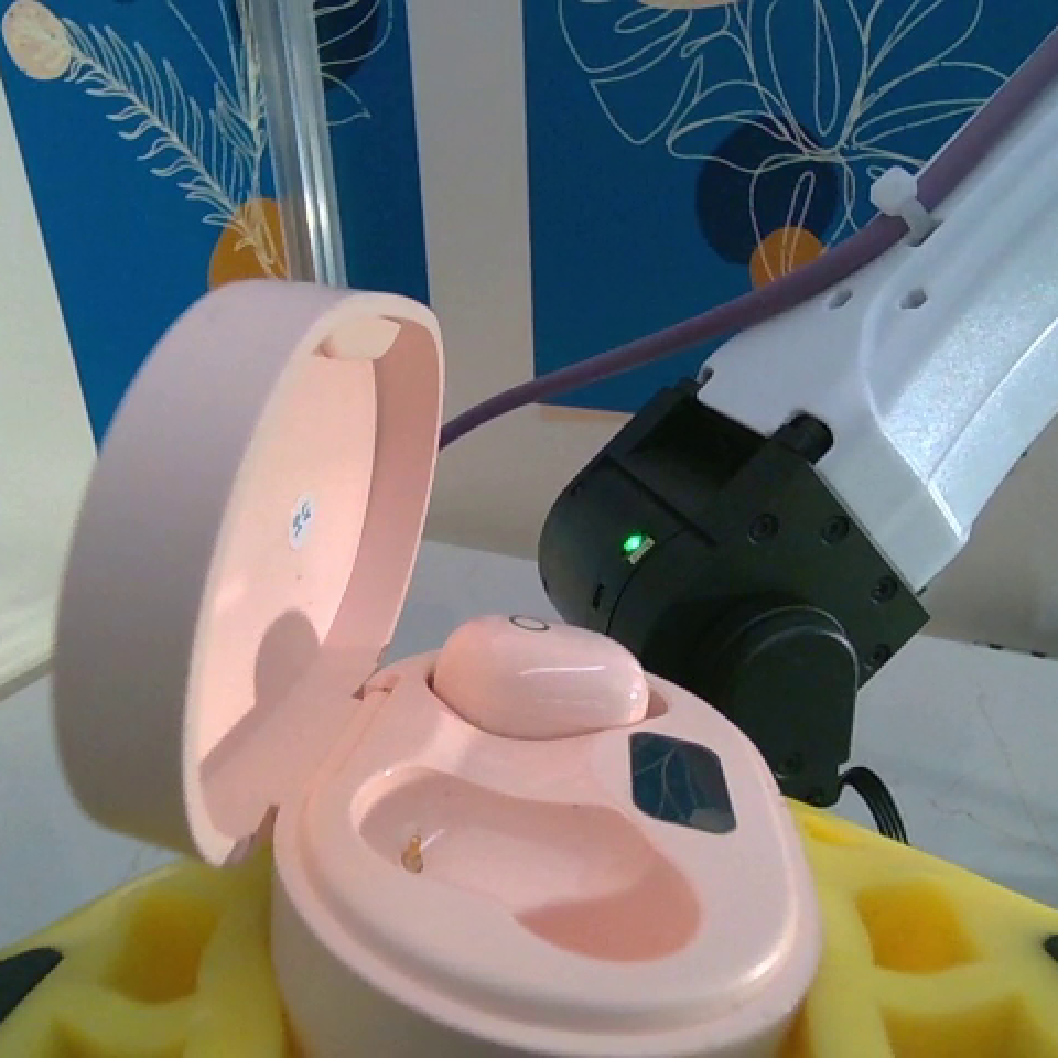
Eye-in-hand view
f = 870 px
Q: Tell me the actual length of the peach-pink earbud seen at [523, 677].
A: 0.024 meters
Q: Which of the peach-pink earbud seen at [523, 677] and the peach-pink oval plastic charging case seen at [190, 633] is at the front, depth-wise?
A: the peach-pink oval plastic charging case
